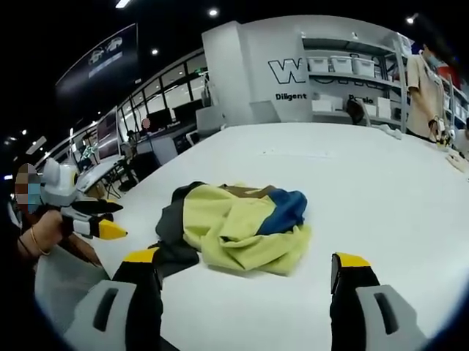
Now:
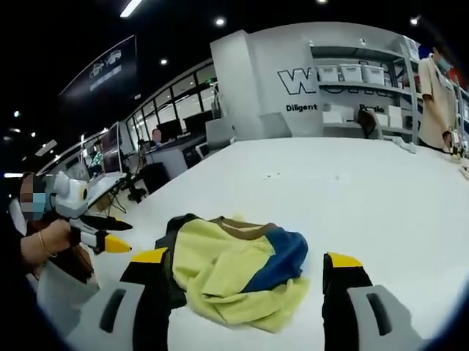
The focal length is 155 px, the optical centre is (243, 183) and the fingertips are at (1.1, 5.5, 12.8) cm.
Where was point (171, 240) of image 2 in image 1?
[178, 206]
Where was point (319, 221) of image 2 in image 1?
[313, 185]
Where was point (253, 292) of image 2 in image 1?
[266, 235]
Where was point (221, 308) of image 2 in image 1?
[237, 253]
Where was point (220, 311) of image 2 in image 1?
[237, 257]
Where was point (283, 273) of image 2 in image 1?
[289, 219]
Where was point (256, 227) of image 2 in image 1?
[258, 189]
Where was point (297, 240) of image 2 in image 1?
[296, 196]
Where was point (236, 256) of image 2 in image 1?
[246, 207]
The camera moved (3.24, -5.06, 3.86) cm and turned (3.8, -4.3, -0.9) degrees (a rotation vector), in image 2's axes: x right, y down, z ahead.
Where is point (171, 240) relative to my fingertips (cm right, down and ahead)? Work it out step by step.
Match in image 1: (178, 206)
Lens distortion: too large to triangulate
Depth by eye: about 29.1 cm
Right of the camera: about -15.5 cm
Down from the camera: about 12.3 cm
From the fingertips = (right, down, depth) - fingertips = (-15.5, 12.3, 29.1) - (1.1, 5.5, 12.8) = (-16.6, 6.8, 16.3) cm
Between the fingers? no
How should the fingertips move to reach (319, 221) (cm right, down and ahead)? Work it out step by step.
Match in image 1: (313, 185)
Lens distortion: too large to triangulate
Depth by eye: about 28.8 cm
Right of the camera: about 15.7 cm
Down from the camera: about 8.1 cm
From the fingertips = (right, down, depth) - fingertips = (15.7, 8.1, 28.8) - (1.1, 5.5, 12.8) = (14.6, 2.6, 16.0) cm
Between the fingers? no
